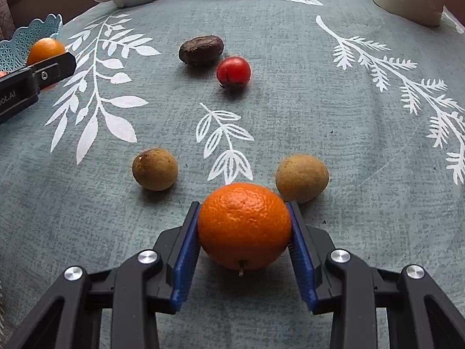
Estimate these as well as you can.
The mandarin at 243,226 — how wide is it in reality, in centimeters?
3.7 centimeters
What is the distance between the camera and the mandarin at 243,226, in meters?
0.089 meters
